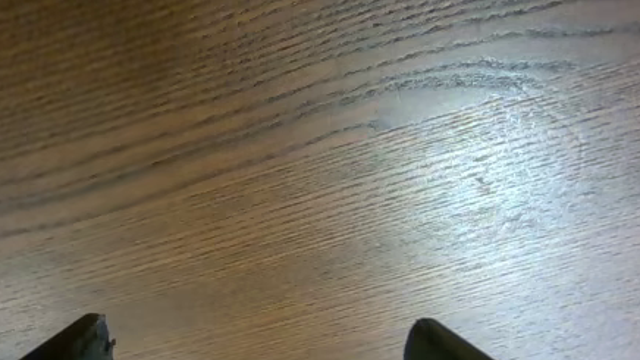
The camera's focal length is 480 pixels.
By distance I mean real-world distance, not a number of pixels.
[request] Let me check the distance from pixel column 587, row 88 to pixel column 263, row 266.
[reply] 12.6 centimeters
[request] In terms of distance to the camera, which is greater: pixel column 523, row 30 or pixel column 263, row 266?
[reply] Pixel column 263, row 266
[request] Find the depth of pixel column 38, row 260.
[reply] 16.3 centimeters
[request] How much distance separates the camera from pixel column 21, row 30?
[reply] 12.2 centimeters
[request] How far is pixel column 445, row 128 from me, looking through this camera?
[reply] 16.4 centimeters
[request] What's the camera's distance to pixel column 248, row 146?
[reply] 15.4 centimeters
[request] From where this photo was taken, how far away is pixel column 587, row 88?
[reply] 16.6 centimeters
